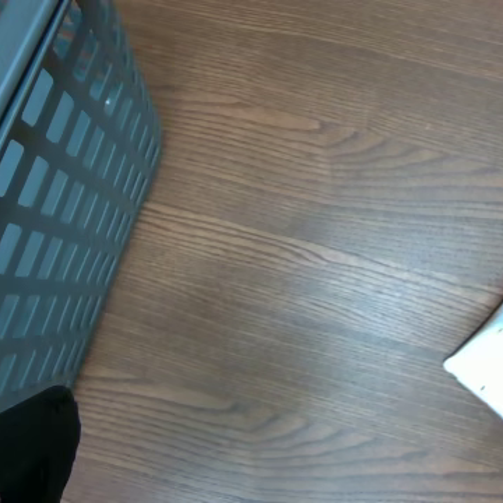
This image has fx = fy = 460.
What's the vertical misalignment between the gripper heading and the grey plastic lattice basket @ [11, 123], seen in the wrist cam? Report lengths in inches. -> 1.5 up
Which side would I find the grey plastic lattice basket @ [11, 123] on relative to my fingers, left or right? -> left
